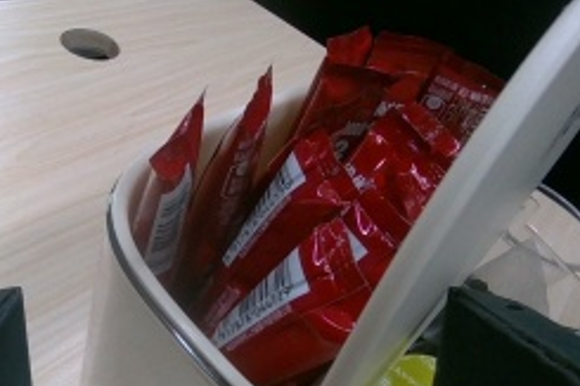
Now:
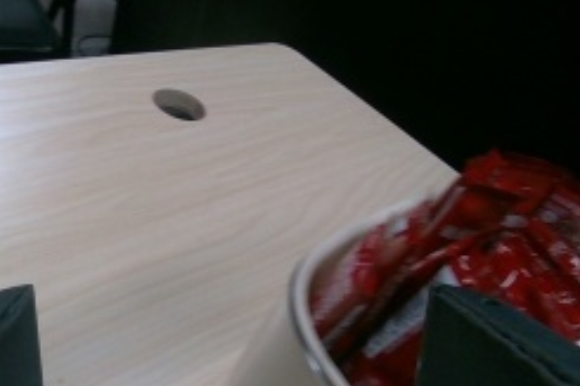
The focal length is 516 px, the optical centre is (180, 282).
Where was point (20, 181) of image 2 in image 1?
out of view
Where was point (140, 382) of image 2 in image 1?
[45, 332]
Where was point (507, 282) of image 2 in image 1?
[374, 169]
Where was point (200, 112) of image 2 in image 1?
[113, 50]
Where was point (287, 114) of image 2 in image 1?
[211, 46]
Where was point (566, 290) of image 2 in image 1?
[440, 172]
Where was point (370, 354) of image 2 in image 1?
[228, 262]
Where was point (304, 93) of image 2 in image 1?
[229, 23]
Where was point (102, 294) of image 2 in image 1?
[3, 246]
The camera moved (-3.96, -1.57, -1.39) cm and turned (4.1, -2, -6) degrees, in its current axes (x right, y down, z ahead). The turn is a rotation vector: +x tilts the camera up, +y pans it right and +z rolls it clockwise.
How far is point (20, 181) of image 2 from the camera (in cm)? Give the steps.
Same point in image 1: out of view, so can't triangulate
Estimated depth ≈ 33.5 cm
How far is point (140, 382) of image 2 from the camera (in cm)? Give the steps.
Same point in image 1: (45, 332)
Lens distortion: small
Without the rotation = (45, 332) rotated by (-4.1, 2, 6) degrees = (57, 355)
Shift in x = 57 − 140 = -83 px
Pixels from centre = 57 − 180 = -123 px
Depth = (focal length × move right − pixels from centre × move ahead) / shift = (516 × (-3.96) − (-123) × (-1.39)) / (-83) = (-2043.36 − 170.97) / (-83) = -2214.33 / (-83) = 26.7 cm
